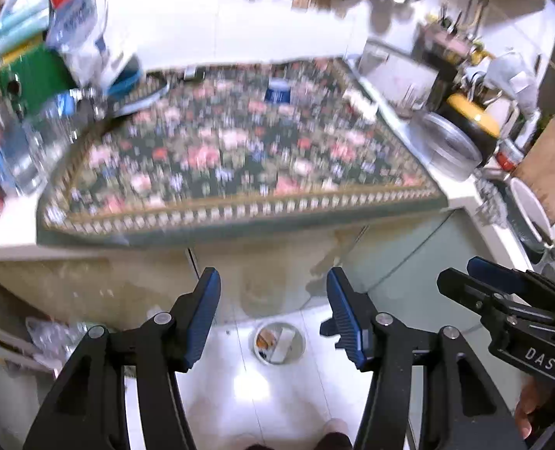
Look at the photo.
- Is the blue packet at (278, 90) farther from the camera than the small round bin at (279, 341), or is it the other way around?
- the small round bin
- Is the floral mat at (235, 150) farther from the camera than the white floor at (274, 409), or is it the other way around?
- the white floor
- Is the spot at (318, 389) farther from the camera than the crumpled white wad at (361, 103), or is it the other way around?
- the spot at (318, 389)
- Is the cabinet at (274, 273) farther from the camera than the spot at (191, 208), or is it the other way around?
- the cabinet at (274, 273)
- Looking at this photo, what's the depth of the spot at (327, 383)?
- 80.7cm
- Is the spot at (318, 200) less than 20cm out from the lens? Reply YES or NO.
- NO
